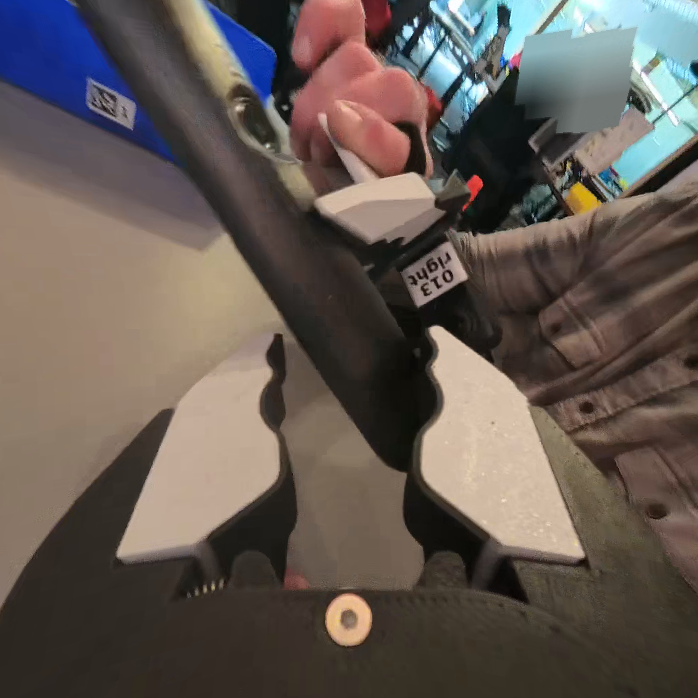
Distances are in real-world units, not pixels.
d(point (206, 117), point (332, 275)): 6 centimetres
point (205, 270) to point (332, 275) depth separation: 26 centimetres
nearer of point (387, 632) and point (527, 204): point (387, 632)
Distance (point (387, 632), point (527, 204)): 383 centimetres
